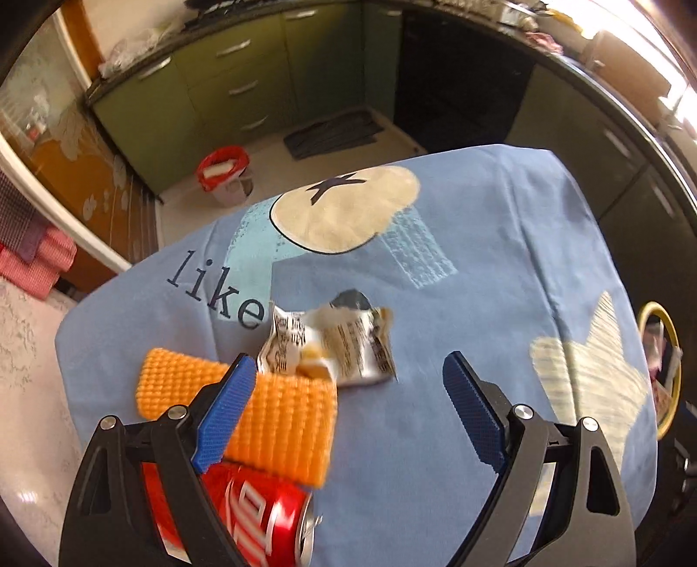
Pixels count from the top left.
Quick one: depth of the spot at 394,384? (in mm) Roughly is fine. Write numbers in words. -> One hundred sixty-seven millimetres
If I'm looking through this camera, how far away is the spot at 165,204? (in mm) Roughly is fine. Write numbers in words. -> One thousand one hundred thirty-eight millimetres
Guess how far the spot at 181,399 is from the lens. (in mm) Roughly is fine. Write numbers in words. -> One hundred thirty-six millimetres
So how far is the spot at 170,186 from the spot at 434,169? (in mm) Roughly is fine. Write numbers in words. -> One thousand three hundred eighty-six millimetres
Is the spot at 434,169 set back farther from the camera than the spot at 170,186? -> No
Between the spot at 412,476 and the spot at 394,384, how far is it? (in mm) Roughly is fine. Write numbers in words. -> Sixty-seven millimetres
